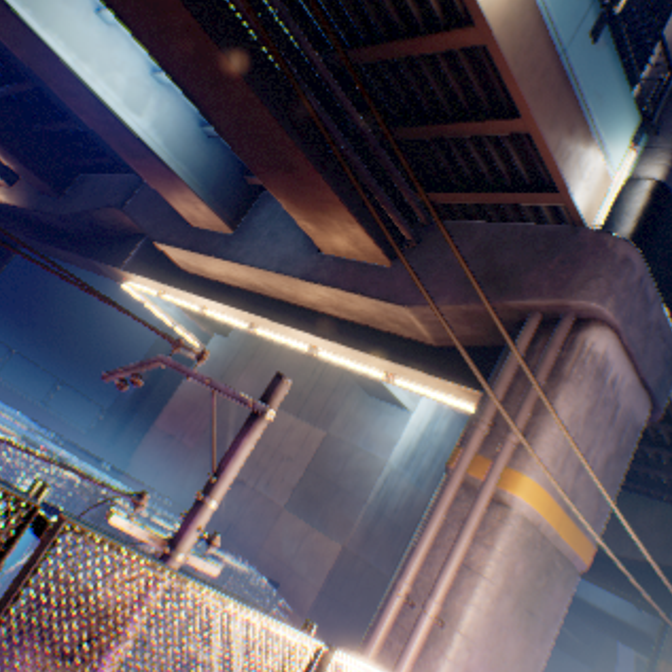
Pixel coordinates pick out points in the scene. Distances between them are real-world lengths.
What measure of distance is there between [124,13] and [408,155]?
5647mm

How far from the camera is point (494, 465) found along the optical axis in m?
10.6

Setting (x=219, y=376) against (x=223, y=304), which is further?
(x=219, y=376)

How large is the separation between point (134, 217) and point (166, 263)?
176 centimetres

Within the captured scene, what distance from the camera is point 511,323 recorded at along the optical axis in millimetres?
12130

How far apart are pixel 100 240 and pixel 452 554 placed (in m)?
18.7

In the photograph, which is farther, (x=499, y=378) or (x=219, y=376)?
(x=219, y=376)

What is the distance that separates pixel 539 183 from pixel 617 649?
2473 inches

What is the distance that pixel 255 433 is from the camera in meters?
7.03

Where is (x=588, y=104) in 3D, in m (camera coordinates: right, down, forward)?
(4.12, -3.80, 10.76)

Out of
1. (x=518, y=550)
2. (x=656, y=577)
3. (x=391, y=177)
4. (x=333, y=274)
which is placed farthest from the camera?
(x=656, y=577)

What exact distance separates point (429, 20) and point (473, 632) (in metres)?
8.73

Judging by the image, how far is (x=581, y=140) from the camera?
1091 cm

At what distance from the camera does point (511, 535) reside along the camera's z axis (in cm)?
1048

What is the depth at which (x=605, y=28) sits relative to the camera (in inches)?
419

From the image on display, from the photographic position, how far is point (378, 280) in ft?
44.2

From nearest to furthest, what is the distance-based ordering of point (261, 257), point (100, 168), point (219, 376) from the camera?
point (261, 257), point (100, 168), point (219, 376)

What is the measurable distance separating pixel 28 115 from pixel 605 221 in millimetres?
20386

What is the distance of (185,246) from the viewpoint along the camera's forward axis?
18.1m

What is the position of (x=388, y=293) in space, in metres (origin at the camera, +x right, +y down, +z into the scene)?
(1.01, -0.88, 13.14)

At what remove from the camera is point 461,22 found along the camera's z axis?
910 cm

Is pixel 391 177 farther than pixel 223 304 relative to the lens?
No

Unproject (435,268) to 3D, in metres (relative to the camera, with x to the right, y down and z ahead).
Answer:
(1.88, -1.34, 12.85)
